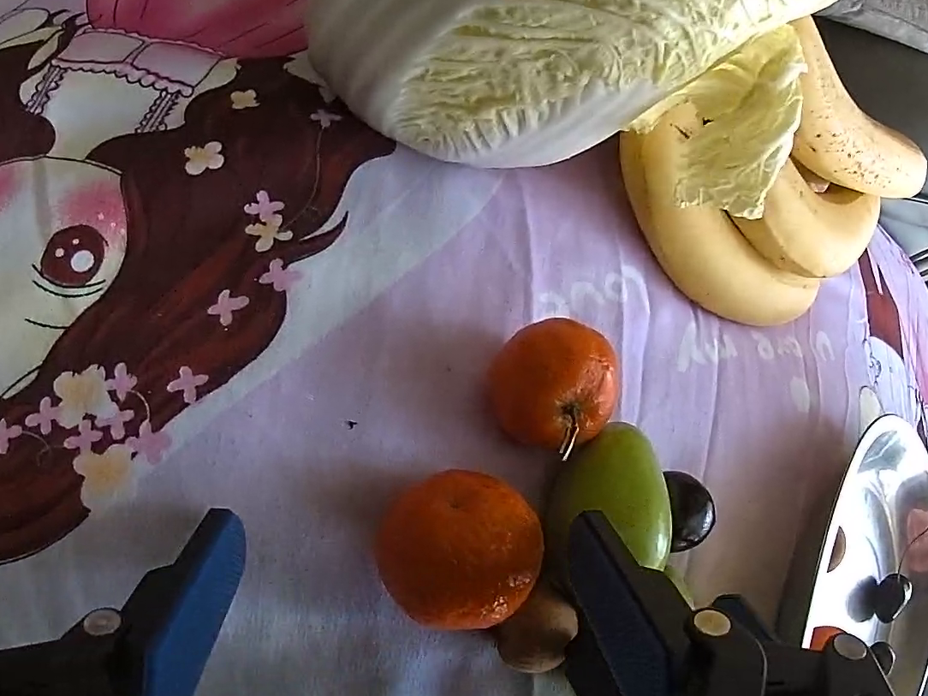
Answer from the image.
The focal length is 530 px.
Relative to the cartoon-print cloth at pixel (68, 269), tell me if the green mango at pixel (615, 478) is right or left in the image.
right
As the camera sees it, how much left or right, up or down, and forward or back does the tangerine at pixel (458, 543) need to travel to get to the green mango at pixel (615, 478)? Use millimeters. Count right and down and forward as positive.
45, -9, 21
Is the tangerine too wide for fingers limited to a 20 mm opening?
Yes.
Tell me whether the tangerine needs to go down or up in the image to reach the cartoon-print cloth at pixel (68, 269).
up
